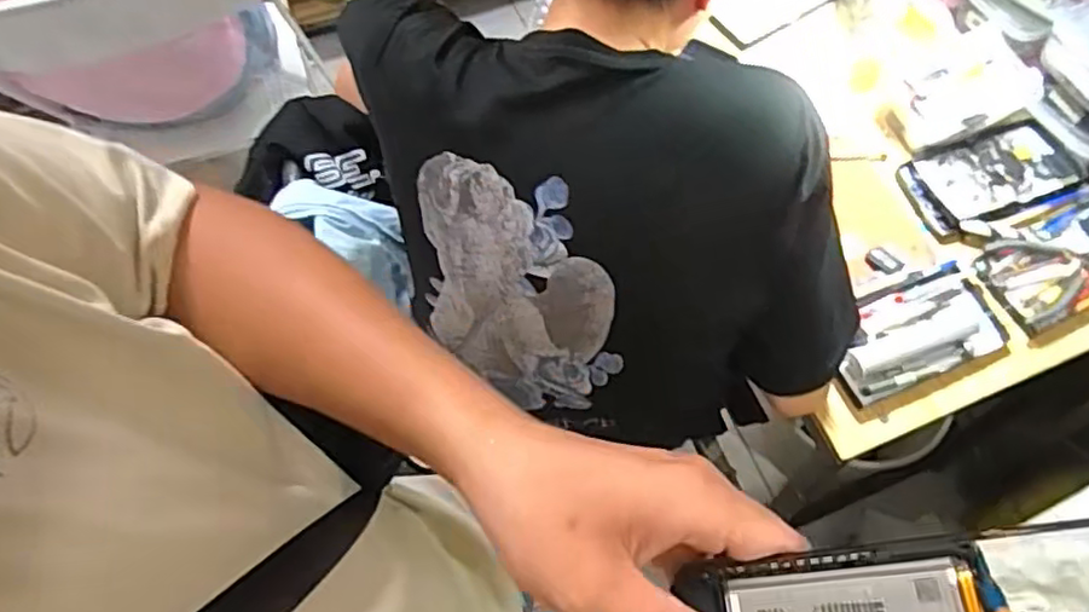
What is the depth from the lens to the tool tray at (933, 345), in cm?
82.8
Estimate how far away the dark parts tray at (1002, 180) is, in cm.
89.3
